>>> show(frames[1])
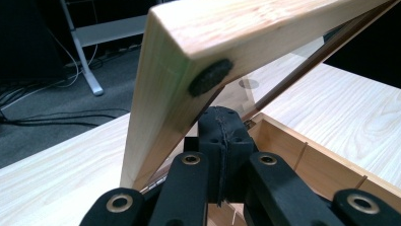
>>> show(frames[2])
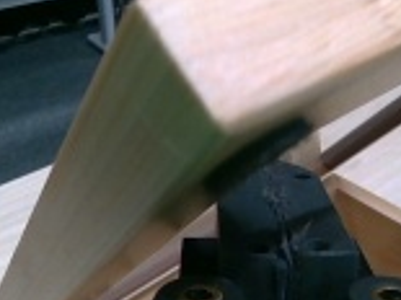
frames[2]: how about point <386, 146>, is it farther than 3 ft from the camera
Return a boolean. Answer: false
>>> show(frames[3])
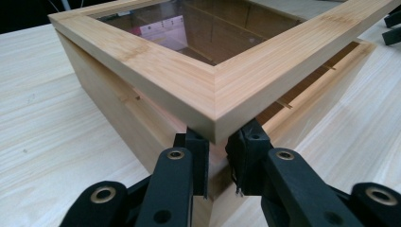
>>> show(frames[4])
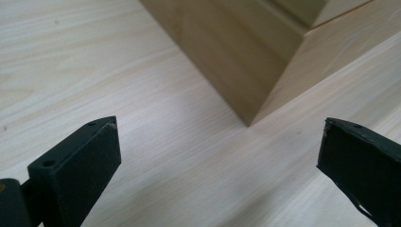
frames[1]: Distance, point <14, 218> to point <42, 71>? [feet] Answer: 5.8 ft
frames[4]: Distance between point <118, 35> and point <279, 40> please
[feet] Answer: 0.5 ft
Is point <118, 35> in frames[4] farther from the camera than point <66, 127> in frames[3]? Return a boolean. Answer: false
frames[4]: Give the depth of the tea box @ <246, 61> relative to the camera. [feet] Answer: 0.4 ft
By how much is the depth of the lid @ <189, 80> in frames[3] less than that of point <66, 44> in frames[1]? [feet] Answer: 5.6 ft
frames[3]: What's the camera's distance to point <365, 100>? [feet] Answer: 0.8 ft
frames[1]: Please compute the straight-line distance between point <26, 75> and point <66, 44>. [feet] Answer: 1.3 ft
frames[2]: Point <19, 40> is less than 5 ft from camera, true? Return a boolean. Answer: false
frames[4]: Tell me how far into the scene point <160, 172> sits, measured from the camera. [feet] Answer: 0.4 ft
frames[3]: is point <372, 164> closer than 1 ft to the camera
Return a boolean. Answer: true
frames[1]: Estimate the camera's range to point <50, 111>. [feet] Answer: 4.9 ft
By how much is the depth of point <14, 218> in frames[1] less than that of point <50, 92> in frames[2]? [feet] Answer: 5.5 ft
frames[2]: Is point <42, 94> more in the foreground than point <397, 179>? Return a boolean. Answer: false
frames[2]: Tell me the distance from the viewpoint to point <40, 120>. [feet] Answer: 5.9 ft
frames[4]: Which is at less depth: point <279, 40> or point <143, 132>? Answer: point <279, 40>
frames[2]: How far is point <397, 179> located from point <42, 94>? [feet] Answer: 5.4 ft
